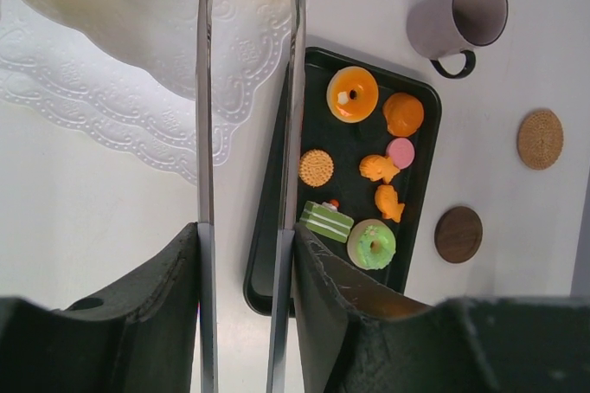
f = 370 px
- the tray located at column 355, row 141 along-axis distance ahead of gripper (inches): 11.5
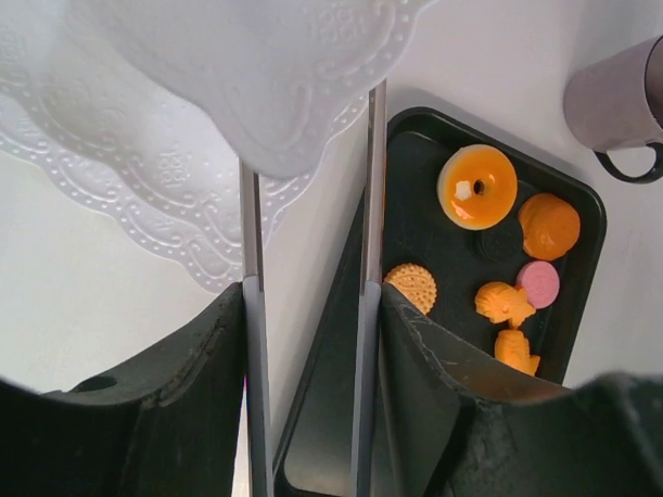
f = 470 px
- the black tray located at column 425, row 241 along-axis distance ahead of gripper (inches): 6.8
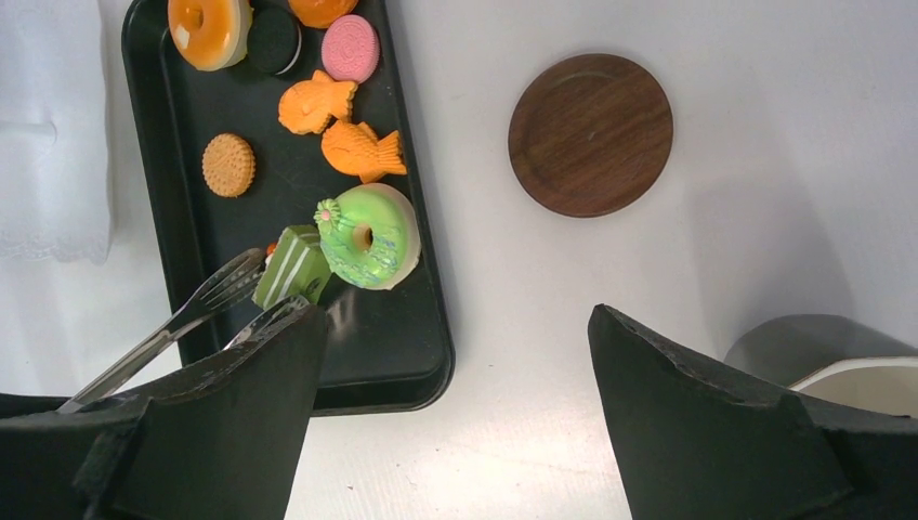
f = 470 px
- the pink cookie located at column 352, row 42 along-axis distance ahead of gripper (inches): 8.8
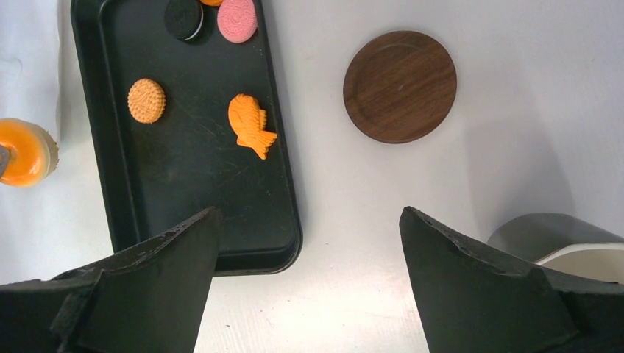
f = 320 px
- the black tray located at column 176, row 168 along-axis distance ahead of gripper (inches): 5.7
